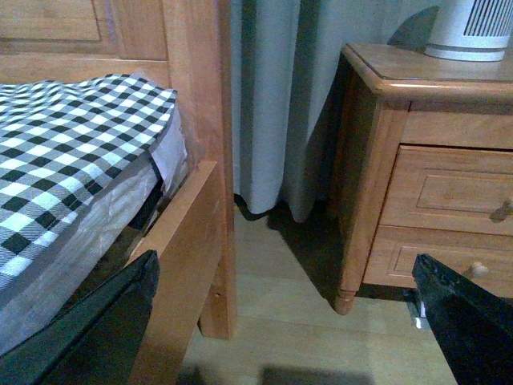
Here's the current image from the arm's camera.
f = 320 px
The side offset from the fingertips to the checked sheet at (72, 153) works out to 0.141 m left.
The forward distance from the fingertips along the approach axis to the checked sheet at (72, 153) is 0.136 m.
